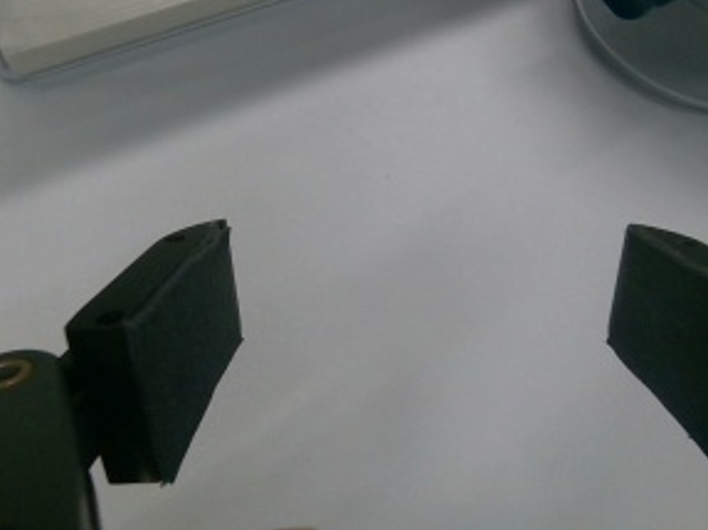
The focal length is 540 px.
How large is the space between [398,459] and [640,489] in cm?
7.8

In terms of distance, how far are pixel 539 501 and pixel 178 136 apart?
176 mm

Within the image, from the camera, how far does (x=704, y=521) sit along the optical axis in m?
0.16

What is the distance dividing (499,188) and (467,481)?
11.0cm

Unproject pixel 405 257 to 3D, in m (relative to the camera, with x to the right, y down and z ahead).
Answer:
(0.019, -0.003, 0.191)

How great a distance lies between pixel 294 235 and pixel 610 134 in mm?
145

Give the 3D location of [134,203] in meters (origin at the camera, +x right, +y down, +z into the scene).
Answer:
(-0.075, -0.021, 0.190)

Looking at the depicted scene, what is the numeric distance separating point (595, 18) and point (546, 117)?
0.225 ft

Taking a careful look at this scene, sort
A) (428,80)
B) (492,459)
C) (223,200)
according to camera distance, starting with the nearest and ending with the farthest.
(492,459)
(223,200)
(428,80)

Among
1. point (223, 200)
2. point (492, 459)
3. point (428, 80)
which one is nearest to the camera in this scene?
point (492, 459)

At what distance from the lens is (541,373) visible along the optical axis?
0.18m

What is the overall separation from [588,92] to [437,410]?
16.2cm

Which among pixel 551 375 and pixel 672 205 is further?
pixel 672 205

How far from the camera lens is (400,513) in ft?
0.51

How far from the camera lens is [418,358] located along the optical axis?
0.17 meters

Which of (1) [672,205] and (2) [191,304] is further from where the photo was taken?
(1) [672,205]

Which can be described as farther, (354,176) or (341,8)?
(341,8)

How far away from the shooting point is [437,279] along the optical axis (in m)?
0.19

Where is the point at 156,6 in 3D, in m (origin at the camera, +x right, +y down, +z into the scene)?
(-0.076, -0.100, 0.213)

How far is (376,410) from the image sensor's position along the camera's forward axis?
0.17 metres

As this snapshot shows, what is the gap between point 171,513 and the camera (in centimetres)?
15.0

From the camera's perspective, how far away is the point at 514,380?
17.5 cm

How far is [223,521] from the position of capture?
5.90 inches
